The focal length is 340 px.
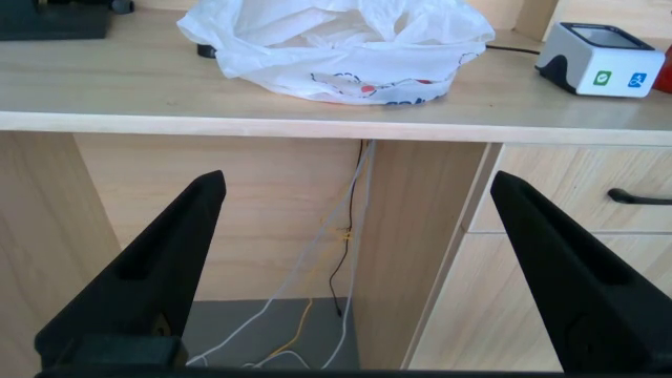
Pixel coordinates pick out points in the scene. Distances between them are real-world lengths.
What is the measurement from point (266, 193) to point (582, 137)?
0.766 m

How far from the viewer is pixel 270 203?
0.996 m

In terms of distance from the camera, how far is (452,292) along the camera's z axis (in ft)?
1.725

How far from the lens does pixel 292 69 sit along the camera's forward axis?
1.132 ft

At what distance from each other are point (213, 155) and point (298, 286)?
58.3 cm

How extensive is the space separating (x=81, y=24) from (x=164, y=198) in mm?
531

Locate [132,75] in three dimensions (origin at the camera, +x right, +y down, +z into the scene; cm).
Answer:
(-24.3, -14.8, 40.9)

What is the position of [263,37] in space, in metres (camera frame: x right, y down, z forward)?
(-0.094, -0.211, 0.447)

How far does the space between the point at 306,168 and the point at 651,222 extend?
0.701 m

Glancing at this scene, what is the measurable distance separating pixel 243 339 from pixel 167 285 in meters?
1.177

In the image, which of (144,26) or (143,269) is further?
(144,26)

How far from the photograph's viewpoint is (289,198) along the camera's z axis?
0.990 metres

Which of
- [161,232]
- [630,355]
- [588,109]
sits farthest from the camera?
[588,109]

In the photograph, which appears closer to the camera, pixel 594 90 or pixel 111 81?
pixel 111 81

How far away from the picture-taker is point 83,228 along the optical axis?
33.27 inches

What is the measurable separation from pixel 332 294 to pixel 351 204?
427 millimetres

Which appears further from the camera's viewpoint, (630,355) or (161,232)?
(161,232)

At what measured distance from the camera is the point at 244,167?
0.917m

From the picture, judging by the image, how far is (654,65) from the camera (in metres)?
0.422

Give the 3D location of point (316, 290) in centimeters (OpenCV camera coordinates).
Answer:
(-6.5, 34.1, 125.4)

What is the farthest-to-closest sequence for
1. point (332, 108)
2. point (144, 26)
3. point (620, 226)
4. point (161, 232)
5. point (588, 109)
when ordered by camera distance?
point (144, 26)
point (620, 226)
point (588, 109)
point (332, 108)
point (161, 232)

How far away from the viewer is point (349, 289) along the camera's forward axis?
1.224m

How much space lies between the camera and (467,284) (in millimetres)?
518
